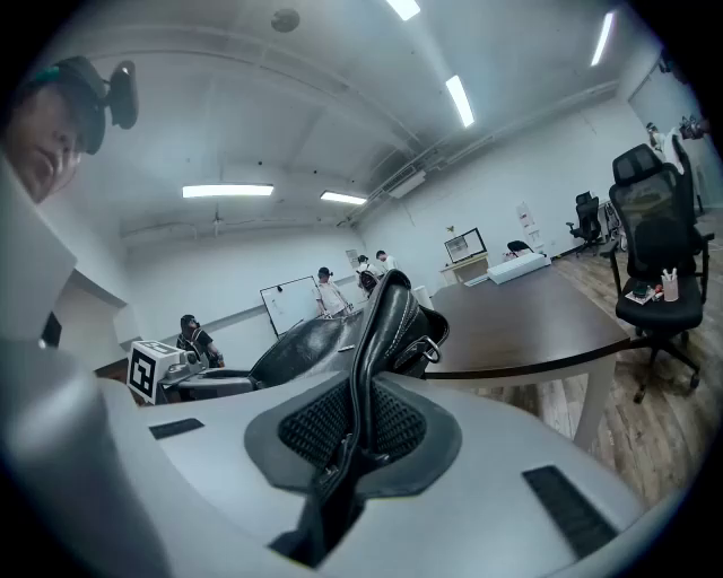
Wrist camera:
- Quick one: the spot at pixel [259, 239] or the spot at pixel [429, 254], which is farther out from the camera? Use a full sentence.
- Of the spot at pixel [429, 254] and the spot at pixel [259, 239], the camera is farther from the spot at pixel [429, 254].
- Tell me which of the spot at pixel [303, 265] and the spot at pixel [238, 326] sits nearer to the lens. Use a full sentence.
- Comparing the spot at pixel [303, 265] with the spot at pixel [238, 326], the nearer to the camera is the spot at pixel [238, 326].
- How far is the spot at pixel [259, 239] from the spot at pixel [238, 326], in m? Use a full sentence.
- As the crow flies, the spot at pixel [259, 239] to the spot at pixel [238, 326] is 1.88 meters.
